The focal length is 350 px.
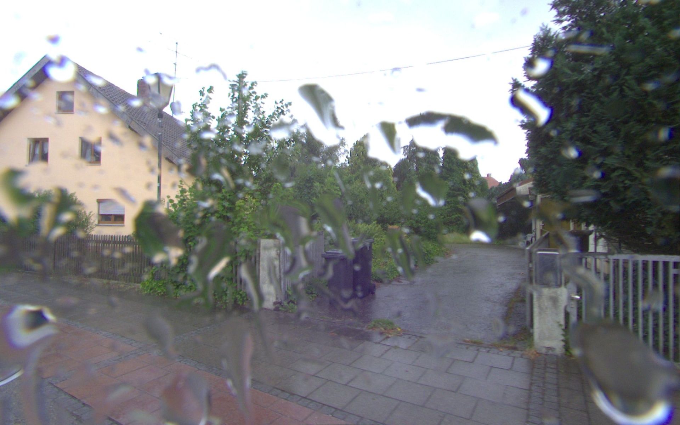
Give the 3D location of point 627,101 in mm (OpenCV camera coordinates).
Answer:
(2873, -1135, 3485)

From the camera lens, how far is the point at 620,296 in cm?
523

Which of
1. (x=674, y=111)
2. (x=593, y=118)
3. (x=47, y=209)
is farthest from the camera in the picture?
(x=47, y=209)

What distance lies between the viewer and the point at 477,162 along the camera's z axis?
127 ft

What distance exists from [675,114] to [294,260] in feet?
16.8

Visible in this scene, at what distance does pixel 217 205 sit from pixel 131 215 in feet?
35.8

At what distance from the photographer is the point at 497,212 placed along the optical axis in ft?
89.3

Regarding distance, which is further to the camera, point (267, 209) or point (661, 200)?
point (267, 209)

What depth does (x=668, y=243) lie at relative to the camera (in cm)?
452

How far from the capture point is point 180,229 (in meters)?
6.75

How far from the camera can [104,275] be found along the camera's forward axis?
8129 millimetres

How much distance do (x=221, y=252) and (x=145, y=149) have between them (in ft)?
37.7

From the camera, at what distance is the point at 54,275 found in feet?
29.1

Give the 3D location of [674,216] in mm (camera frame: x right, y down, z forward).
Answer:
(3396, -25, 3538)

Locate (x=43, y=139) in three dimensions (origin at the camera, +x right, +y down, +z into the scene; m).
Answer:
(-13.54, -3.47, 15.84)

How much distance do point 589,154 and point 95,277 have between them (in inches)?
384

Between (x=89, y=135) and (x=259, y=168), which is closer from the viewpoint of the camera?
(x=259, y=168)

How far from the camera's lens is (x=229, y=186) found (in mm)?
6509

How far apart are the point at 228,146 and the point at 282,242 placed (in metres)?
1.93

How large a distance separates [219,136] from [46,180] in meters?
14.4

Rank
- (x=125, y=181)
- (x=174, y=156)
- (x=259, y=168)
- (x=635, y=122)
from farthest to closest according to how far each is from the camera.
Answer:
(x=125, y=181) > (x=174, y=156) > (x=259, y=168) > (x=635, y=122)

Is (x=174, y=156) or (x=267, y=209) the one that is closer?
(x=267, y=209)

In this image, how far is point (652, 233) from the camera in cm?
395
